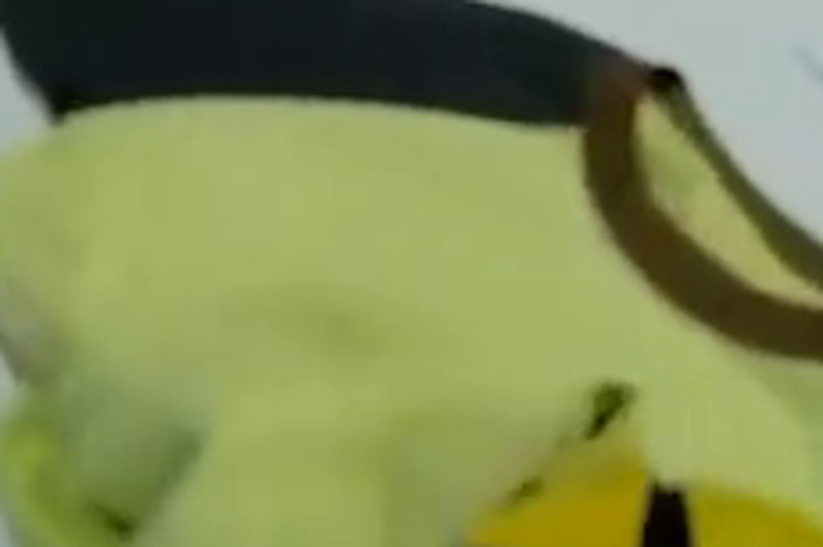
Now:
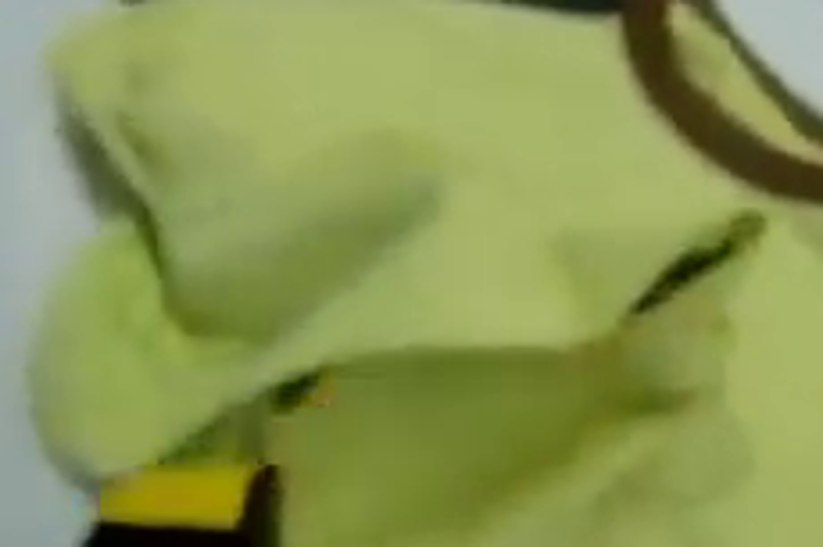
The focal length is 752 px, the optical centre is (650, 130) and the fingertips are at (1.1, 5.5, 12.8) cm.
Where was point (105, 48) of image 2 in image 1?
[16, 183]
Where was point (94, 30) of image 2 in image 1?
[7, 162]
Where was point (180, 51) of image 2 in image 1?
[95, 185]
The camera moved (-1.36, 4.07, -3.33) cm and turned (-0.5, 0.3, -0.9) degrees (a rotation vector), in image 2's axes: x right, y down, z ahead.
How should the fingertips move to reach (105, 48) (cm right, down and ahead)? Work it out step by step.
Same point in image 1: (16, 183)
Lens distortion: too large to triangulate
Depth by eye ≈ 21.4 cm
Right of the camera ≈ -19.3 cm
Down from the camera ≈ -2.9 cm
Offset = (right, down, depth) − fingertips = (-19.3, -2.9, 21.4) − (1.1, 5.5, 12.8) = (-20.4, -8.4, 8.6) cm
If I closed now, would that point be between the fingertips? no
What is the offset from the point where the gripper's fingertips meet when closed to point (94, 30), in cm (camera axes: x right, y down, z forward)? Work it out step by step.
Same point in image 1: (7, 162)
Lens distortion: too large to triangulate
Depth by eye ≈ 21.7 cm
Right of the camera ≈ -20.2 cm
Down from the camera ≈ -3.7 cm
Offset = (right, down, depth) − fingertips = (-20.2, -3.7, 21.7) − (1.1, 5.5, 12.8) = (-21.3, -9.2, 8.9) cm
If I closed now, would that point be between the fingertips? no
